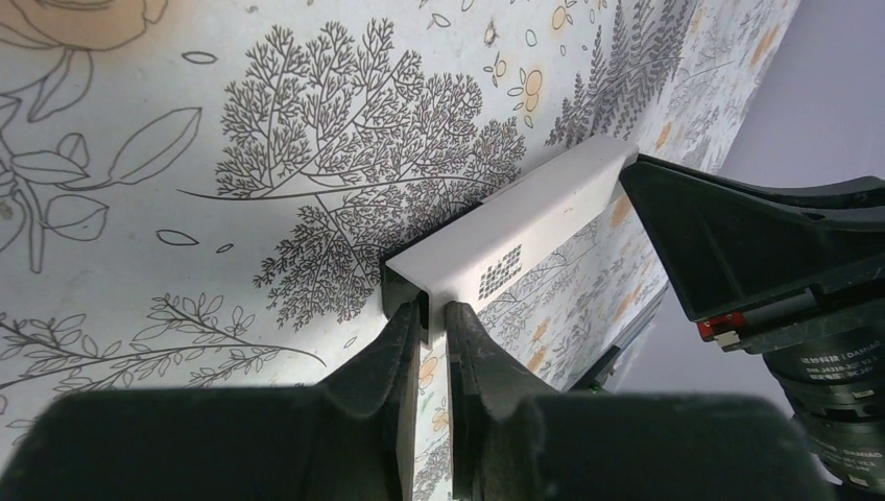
the remote control at [522, 224] offset left or right: Right: 3.1 centimetres
end effector to the remote control at [522, 224] axial: 3.4 centimetres
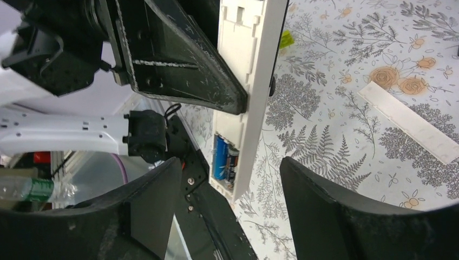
the flat white strip at [412, 122] offset left or right: Right: 25.2 centimetres
end effector to the remote at [250, 92] axial: 1.9 centimetres
